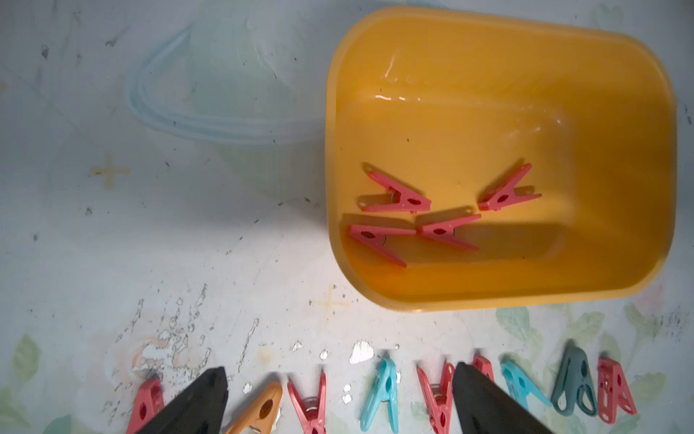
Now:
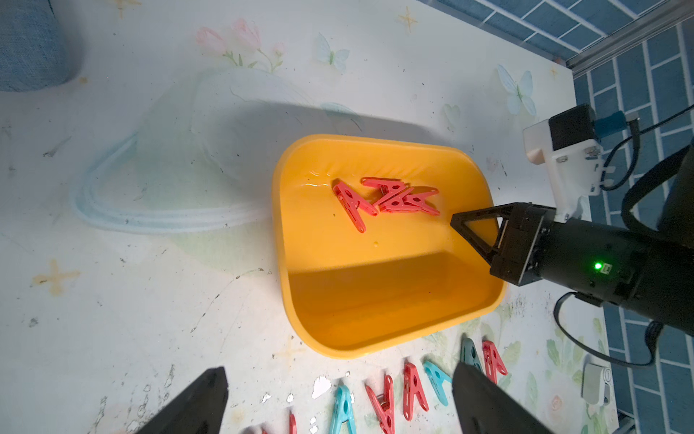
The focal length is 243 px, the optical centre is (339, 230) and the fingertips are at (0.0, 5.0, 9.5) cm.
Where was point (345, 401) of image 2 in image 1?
[389, 378]
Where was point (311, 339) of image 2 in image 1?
[360, 282]
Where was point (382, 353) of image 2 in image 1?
[446, 334]
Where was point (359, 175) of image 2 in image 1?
[452, 86]
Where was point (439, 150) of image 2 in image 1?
[595, 38]
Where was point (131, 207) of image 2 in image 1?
[179, 107]
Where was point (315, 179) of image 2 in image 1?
[390, 89]
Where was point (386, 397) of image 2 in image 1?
[443, 390]
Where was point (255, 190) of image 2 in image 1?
[311, 103]
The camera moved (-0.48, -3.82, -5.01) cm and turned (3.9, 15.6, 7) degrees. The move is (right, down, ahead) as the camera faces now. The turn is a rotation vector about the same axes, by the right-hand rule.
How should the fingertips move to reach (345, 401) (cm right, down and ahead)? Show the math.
In image 1: (389, 378)
Lens distortion: small
With the camera's turn undone = (389, 378) rotated by (-3.9, -15.6, -7) degrees = (342, 394)
Disparity in y = 394 − 401 = -7 px, too small to triangulate
Estimated depth ≈ 24.7 cm
Right of the camera ≈ 0.7 cm
Down from the camera ≈ 16.2 cm
Offset = (right, down, depth) − fingertips = (0.7, 16.2, 24.7) − (0.0, 5.0, 9.5) = (0.7, 11.2, 15.2) cm
Between the fingers? no
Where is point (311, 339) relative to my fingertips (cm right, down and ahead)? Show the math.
In image 1: (360, 282)
Lens distortion: small, but non-square pixels can throw off triangulation
Estimated depth ≈ 17.3 cm
Right of the camera ≈ -2.0 cm
Down from the camera ≈ 7.2 cm
Offset = (right, down, depth) − fingertips = (-2.0, 7.2, 17.3) − (0.0, 5.0, 9.5) = (-2.0, 2.2, 7.8) cm
Between the fingers? no
